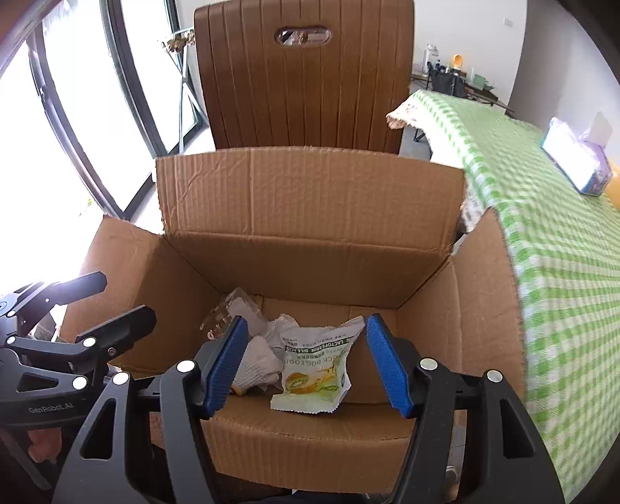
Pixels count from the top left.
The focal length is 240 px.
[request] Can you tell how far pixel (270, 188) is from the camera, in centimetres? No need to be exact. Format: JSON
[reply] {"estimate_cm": 20}
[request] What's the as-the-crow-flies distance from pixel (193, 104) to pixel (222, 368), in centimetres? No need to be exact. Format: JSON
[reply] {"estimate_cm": 220}
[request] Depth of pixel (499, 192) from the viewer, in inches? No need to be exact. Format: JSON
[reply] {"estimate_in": 5}
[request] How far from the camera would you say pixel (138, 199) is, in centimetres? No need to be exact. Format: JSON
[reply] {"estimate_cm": 126}
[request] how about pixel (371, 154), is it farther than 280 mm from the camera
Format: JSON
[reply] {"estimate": false}
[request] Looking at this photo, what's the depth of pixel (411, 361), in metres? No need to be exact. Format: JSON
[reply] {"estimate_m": 0.08}
